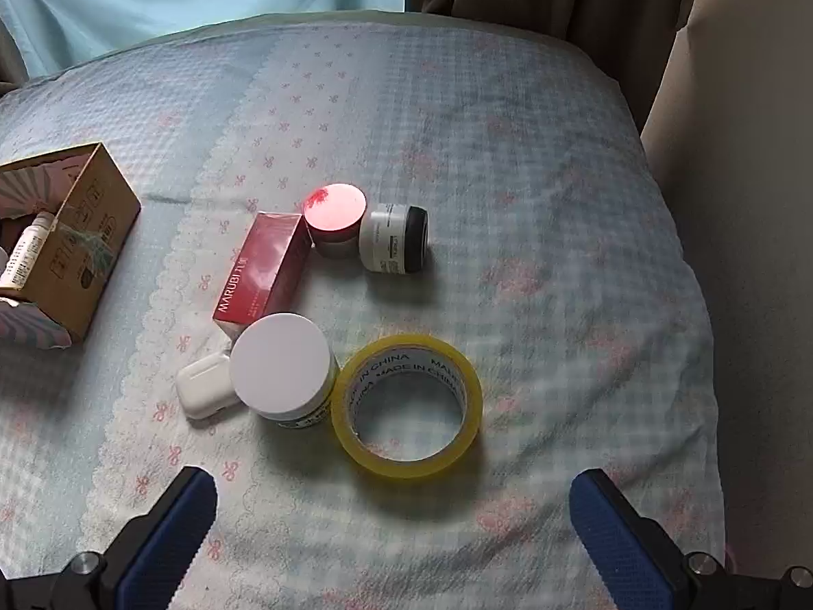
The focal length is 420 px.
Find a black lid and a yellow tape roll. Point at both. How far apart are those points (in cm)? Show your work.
Black lid: pixel (416, 239), depth ≈ 30.9 cm
Yellow tape roll: pixel (408, 405), depth ≈ 30.7 cm
Gap across the image ≈ 12.4 cm
Depth gap = 30.9 - 30.7 = 0.2 cm
Total distance = sqrt(gap across the image^2 + depth gap^2) = sqrt(12.4^2 + 0.2^2) = 12.4 cm
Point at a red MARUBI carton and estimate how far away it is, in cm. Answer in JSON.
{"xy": [262, 275], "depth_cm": 30.6}
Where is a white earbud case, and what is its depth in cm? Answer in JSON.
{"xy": [203, 388], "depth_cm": 30.1}
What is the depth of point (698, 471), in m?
0.274
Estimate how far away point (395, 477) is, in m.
0.250
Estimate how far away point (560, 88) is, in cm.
46.1
